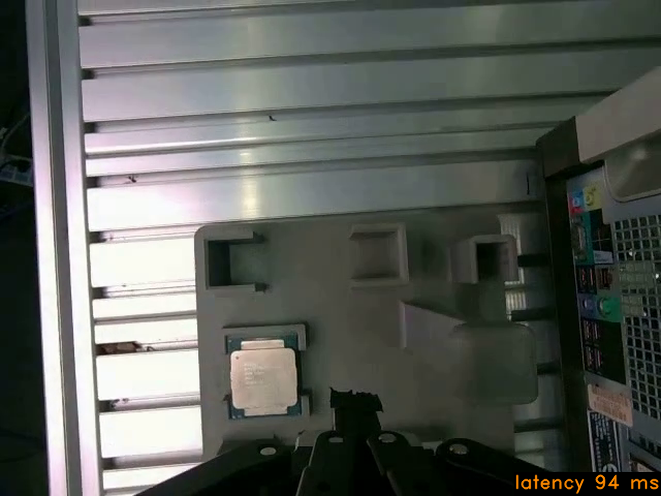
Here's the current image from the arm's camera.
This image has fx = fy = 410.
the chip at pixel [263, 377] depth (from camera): 268 millimetres
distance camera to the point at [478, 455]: 102 millimetres
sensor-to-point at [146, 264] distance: 289 millimetres
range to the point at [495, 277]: 270 millimetres
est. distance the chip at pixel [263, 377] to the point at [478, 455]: 187 millimetres
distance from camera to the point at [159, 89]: 296 millimetres
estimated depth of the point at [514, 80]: 302 millimetres
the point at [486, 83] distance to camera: 302 millimetres
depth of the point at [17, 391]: 1074 millimetres
